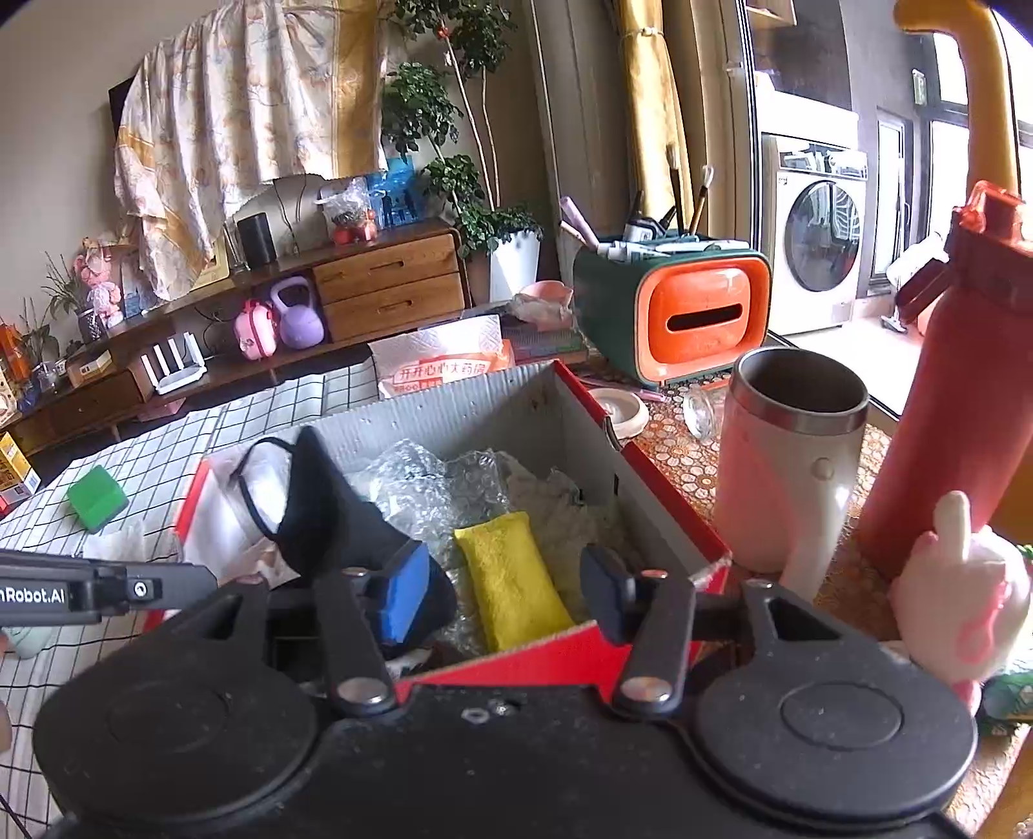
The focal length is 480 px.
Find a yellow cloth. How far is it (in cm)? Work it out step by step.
Location: (518, 601)
Edge pixels: (474, 592), (546, 569)
Size in the image = √((546 - 474)² + (592 - 569)²) = 76 px
Physical size ≈ 3.8 cm
Depth = focal length · physical size / size in the image = 480 · 3.8 / 76 = 24.0 cm
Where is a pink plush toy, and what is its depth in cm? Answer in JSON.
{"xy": [109, 292], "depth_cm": 146.3}
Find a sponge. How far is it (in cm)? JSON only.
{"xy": [98, 499], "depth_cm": 41.4}
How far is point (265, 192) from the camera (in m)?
1.552
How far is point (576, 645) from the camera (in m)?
0.167
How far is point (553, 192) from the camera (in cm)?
163.5
